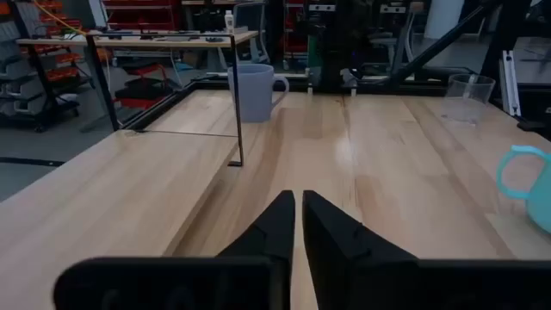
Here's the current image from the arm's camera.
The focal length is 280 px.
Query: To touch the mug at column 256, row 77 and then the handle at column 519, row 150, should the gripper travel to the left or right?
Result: Right
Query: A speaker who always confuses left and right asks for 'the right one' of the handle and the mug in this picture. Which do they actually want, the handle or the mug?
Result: The mug
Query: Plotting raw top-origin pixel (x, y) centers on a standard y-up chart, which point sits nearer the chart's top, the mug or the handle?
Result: The handle
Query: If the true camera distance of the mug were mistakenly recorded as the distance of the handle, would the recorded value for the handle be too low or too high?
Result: Too high
